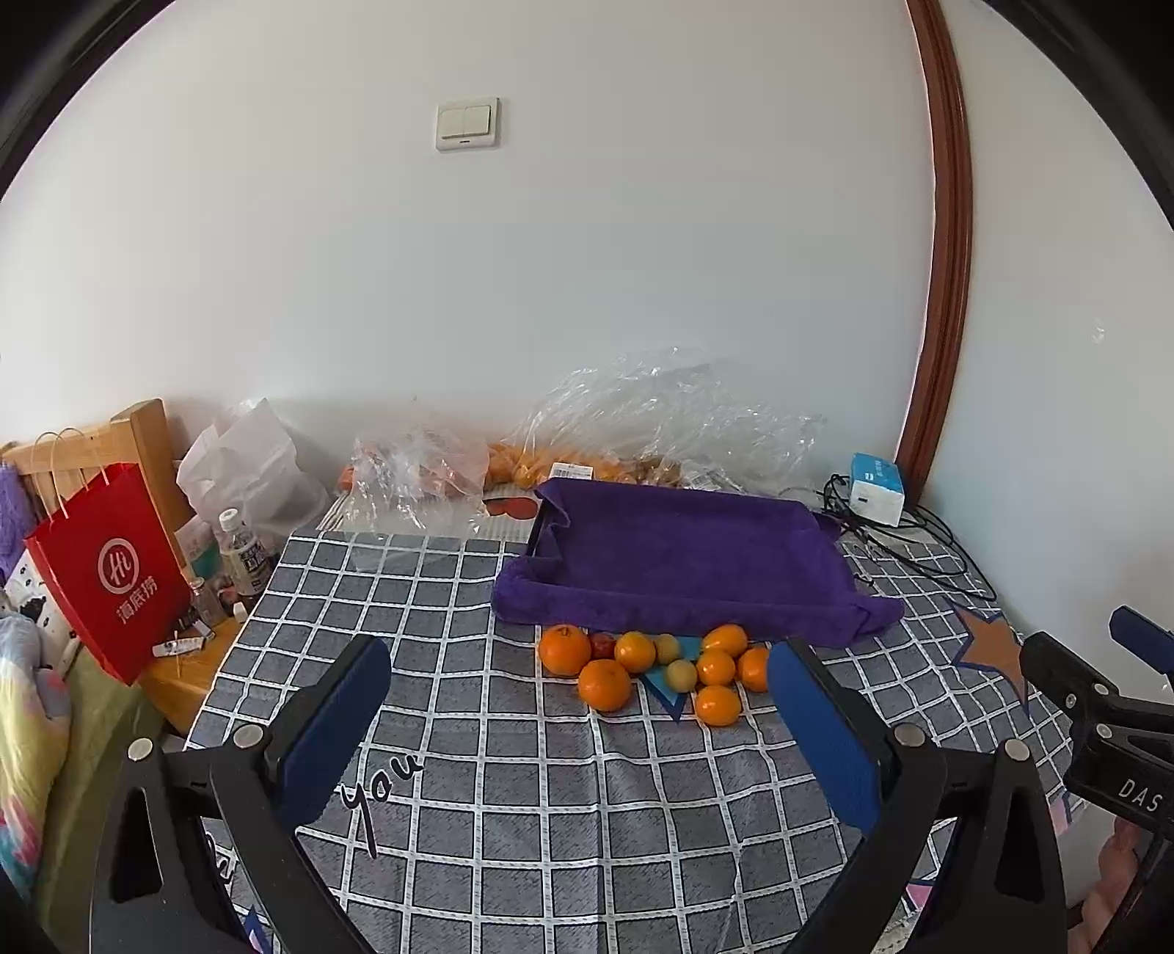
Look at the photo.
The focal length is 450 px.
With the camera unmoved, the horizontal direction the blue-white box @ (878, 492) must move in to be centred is left.
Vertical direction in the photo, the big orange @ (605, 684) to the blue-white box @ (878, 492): up.
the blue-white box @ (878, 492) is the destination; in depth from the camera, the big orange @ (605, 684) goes farther
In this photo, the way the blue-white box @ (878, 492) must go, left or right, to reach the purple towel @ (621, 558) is left.
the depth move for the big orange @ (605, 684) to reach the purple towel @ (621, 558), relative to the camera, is farther
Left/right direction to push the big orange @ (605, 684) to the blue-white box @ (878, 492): right.
